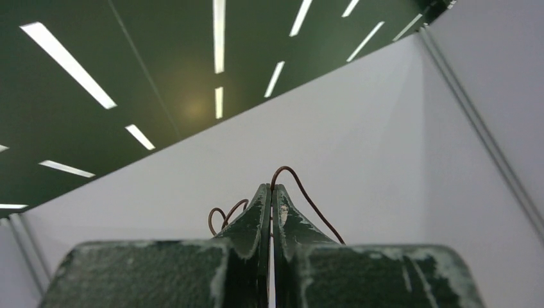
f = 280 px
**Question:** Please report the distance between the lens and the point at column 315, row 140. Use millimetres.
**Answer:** That's 771 millimetres.

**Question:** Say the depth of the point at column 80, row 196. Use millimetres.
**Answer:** I'd say 660 millimetres.

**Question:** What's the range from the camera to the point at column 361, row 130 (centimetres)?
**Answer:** Looks like 79.8 centimetres.

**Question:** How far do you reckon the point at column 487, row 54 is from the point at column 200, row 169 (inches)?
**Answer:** Roughly 33.0 inches.

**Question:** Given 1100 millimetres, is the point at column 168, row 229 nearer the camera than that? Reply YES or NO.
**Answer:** YES

